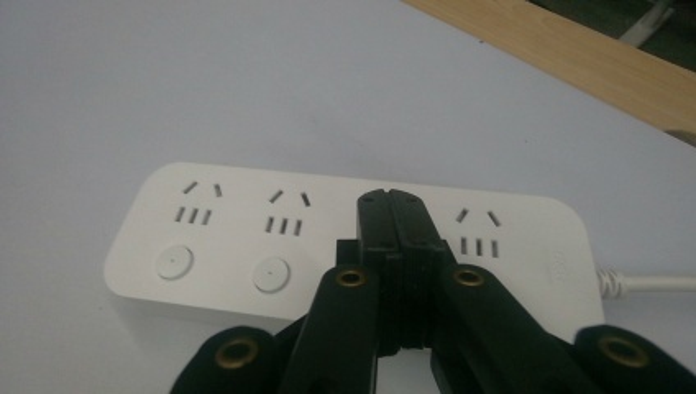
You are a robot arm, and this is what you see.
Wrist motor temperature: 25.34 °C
> Tell me the distance from the camera to the spot at (352, 143). In cm, please. Leave out the unit.
21.9
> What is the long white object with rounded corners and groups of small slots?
It is a power strip.
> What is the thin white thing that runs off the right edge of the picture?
A power cord.
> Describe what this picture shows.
A black gripper is held over a white power strip with round buttons, lying on a pale surface with a wooden edge behind it.
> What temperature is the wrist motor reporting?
The wrist motor is reporting 25.34 °C.
